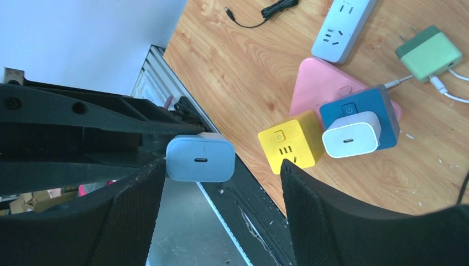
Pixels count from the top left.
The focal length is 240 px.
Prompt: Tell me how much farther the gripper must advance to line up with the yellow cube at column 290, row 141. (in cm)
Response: 9.2 cm

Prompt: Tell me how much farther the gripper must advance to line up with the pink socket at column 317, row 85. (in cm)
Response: 16.5 cm

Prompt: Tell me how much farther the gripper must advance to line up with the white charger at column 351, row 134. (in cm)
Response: 4.8 cm

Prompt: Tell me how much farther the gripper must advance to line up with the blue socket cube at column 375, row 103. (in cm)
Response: 8.3 cm

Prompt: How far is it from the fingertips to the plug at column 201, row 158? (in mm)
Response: 14 mm

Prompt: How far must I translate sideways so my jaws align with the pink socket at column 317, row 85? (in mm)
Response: right 117 mm

